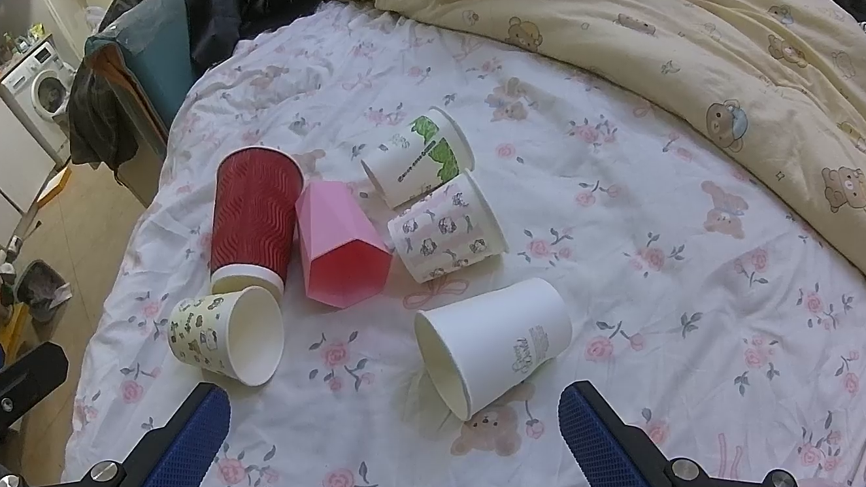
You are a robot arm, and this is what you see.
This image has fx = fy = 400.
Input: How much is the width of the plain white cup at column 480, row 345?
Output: 5.6 cm
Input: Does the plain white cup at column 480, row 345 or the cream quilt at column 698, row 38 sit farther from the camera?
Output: the cream quilt
